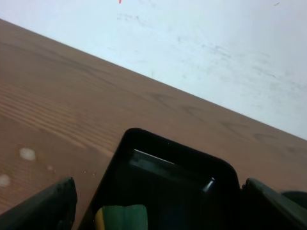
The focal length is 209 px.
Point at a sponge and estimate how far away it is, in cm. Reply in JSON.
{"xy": [121, 218], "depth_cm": 22.1}
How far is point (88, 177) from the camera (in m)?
0.274
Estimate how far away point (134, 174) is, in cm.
30.6
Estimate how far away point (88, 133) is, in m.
0.338
